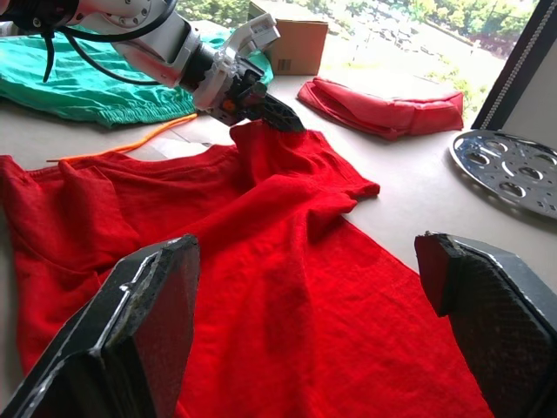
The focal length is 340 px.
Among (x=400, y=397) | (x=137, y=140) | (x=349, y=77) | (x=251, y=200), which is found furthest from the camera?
(x=349, y=77)

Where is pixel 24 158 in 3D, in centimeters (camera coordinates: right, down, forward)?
(-25.2, -4.9, 33.6)

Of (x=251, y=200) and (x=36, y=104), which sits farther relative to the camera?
(x=36, y=104)

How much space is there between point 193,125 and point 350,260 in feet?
0.93

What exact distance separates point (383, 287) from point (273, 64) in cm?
49.3

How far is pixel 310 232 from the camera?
307 millimetres

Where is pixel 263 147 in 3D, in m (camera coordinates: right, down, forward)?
(-0.017, -0.066, 0.384)

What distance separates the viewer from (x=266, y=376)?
0.665 ft

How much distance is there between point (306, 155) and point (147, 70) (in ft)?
0.63

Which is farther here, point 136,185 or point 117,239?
point 136,185

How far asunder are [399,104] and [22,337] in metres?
0.50

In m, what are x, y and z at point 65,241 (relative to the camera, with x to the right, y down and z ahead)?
(-0.165, 0.027, 0.263)

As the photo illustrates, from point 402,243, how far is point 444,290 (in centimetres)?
24.0

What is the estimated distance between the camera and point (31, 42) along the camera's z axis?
1.654 ft

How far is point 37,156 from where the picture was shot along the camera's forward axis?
0.34m

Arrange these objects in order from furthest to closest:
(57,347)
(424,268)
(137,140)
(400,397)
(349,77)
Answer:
(349,77) → (137,140) → (400,397) → (424,268) → (57,347)

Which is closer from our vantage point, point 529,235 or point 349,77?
point 529,235

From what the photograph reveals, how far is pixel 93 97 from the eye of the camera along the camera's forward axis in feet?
1.43

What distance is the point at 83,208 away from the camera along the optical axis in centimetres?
28.0

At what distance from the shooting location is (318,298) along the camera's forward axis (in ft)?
0.84

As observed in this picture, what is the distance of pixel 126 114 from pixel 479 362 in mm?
451

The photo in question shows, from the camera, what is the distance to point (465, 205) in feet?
1.25

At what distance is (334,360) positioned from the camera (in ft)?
0.72
